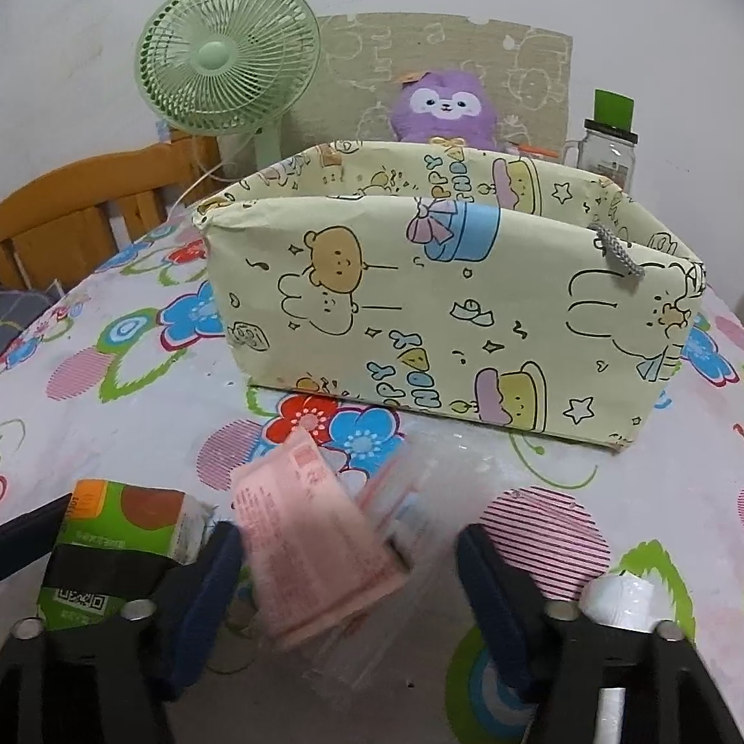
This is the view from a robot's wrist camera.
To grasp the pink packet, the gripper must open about 1.8 inches.
